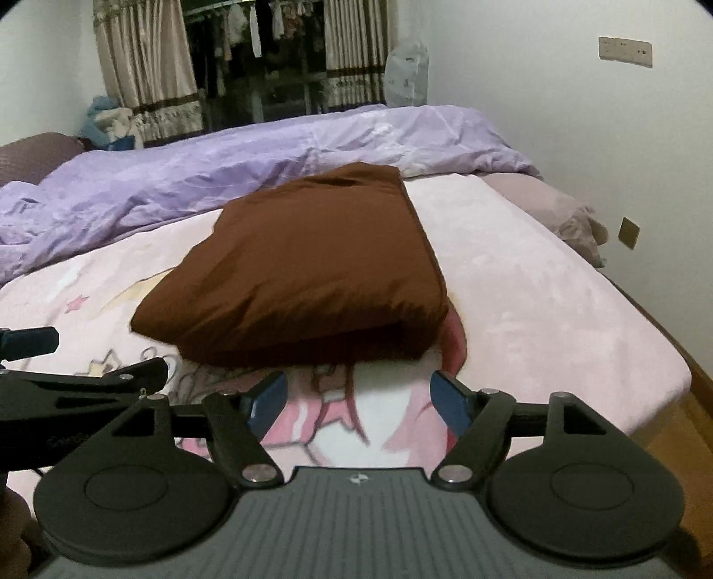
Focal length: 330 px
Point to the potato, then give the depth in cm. I don't see any potato in this image.
Depth difference? pixel (122,243) vs. the folded brown garment at pixel (312,267). I need it in cm. That's about 31.0 centimetres.
Where in the image can you see the pink bedsheet? (535,312)
Please identify which of pixel (415,455) and pixel (307,564) is nearest the camera. Pixel (307,564) is closest.
